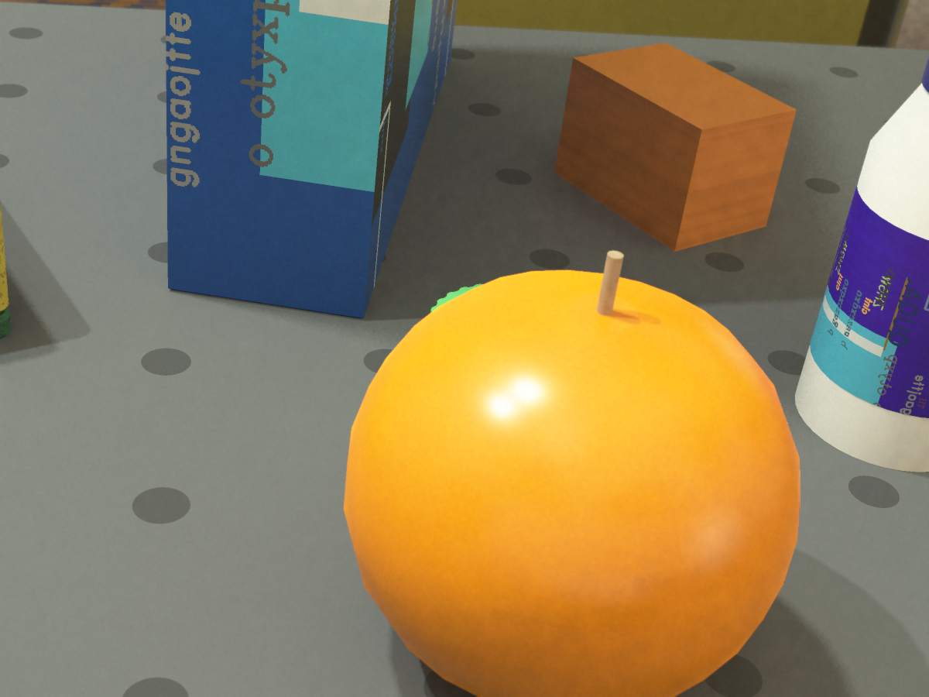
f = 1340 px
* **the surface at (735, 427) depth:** 0.20 metres
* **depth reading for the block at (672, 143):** 0.37 metres
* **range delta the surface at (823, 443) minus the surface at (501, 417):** 0.11 metres
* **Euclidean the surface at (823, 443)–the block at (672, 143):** 0.10 metres
